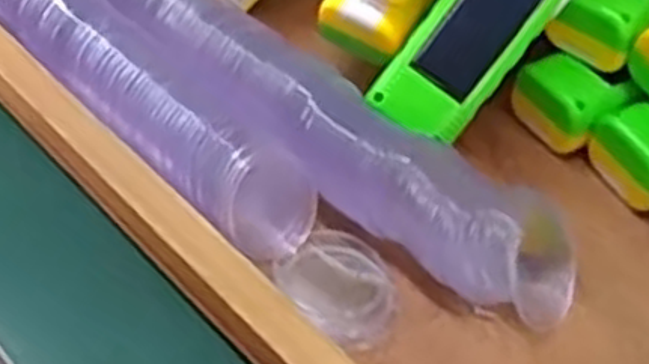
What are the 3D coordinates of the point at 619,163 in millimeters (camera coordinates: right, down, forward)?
(127, -9, 443)

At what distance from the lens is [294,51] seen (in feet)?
1.44

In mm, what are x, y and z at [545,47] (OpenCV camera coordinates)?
(102, -63, 464)

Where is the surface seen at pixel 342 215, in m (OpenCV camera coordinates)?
(0.007, 0.014, 0.412)

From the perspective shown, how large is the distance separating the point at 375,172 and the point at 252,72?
76mm

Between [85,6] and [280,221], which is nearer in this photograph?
[280,221]

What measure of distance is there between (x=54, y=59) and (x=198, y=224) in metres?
0.12

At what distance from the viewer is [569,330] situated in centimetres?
39.3

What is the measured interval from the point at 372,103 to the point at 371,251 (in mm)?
66

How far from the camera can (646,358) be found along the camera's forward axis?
0.39 m

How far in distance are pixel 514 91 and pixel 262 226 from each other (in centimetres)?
14.2

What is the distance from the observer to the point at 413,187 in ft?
1.31

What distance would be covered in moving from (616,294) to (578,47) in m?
0.11

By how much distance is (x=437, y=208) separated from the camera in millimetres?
398

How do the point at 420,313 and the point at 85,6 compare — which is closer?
the point at 420,313

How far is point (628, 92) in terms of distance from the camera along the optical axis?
1.474ft

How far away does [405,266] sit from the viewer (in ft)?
1.33

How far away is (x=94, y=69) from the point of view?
0.44m

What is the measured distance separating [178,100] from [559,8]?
167 mm

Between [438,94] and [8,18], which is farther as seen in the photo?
[8,18]

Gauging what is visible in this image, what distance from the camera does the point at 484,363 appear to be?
381mm
